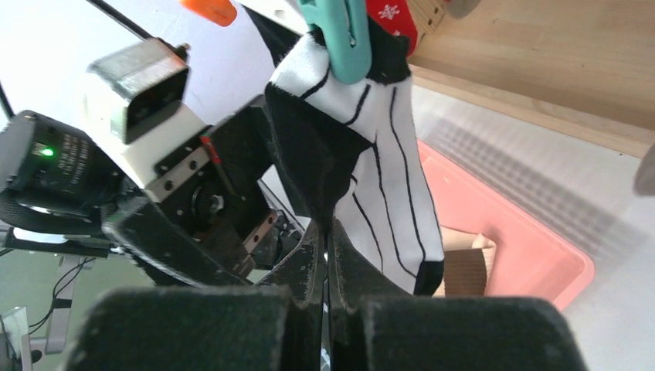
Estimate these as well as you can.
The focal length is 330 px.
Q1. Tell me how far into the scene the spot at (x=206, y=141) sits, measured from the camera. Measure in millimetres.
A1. I'd say 206 mm.

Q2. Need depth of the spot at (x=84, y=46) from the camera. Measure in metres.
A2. The camera is 0.586 m from the spot at (x=84, y=46).

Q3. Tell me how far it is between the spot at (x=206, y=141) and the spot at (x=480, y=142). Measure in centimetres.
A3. Just about 43.5 cm.

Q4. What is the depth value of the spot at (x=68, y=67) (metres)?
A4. About 0.588 m.

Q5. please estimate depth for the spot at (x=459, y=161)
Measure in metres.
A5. Somewhere near 0.525 m.

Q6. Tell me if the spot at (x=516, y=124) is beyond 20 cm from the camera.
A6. Yep.

